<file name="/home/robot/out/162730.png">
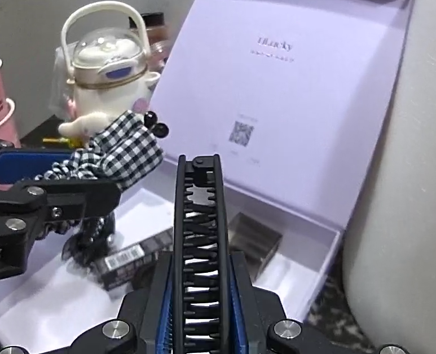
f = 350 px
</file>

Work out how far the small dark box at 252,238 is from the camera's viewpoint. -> The small dark box at 252,238 sits about 28.2 centimeters away.
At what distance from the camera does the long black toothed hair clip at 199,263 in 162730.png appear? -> I'd say 10.1 centimeters.
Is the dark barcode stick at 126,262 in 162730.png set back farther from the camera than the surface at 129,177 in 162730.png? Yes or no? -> Yes.
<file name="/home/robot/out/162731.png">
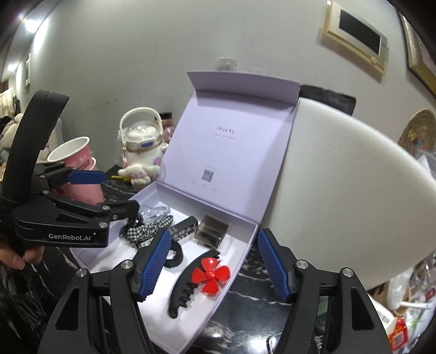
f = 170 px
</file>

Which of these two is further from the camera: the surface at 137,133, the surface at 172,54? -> The farther one is the surface at 172,54.
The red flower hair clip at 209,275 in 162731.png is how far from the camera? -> Estimated at 20.8 centimeters.
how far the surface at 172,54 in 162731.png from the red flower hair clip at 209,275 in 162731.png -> Just about 58.5 centimeters.
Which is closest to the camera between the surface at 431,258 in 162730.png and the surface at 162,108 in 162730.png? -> I'd say the surface at 431,258 in 162730.png.
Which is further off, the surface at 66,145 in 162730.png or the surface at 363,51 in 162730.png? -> It's the surface at 66,145 in 162730.png.
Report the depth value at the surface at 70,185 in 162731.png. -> 19.8 centimeters or so.
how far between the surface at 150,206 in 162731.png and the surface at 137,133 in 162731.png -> Somewhere around 15.6 centimeters.
